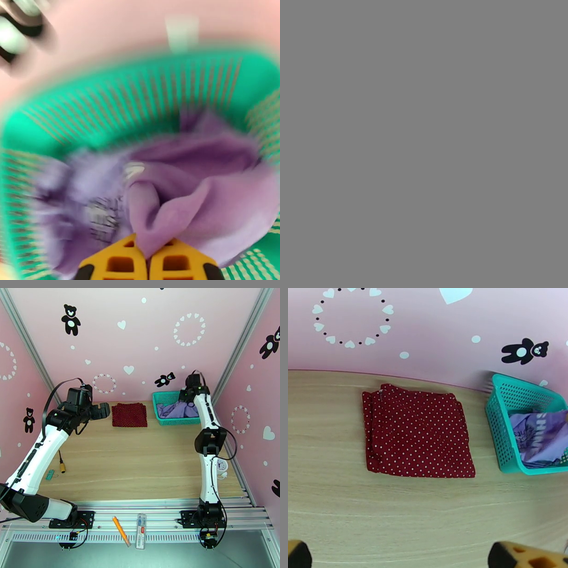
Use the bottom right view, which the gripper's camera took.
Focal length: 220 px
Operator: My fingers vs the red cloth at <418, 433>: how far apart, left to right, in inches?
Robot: Right 1.7 in
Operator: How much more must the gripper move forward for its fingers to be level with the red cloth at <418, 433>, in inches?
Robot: 13.8 in
